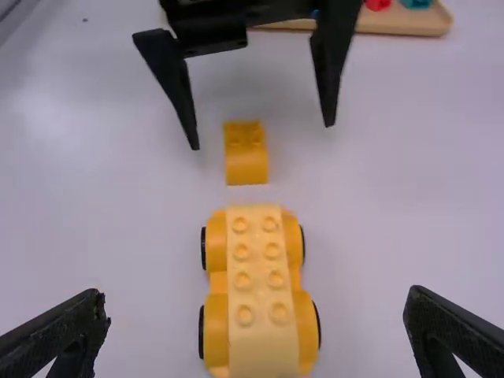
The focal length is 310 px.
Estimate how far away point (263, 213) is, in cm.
17.6
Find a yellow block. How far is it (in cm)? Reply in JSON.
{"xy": [244, 137], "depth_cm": 23.5}
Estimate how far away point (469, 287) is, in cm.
19.6
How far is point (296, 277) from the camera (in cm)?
17.1
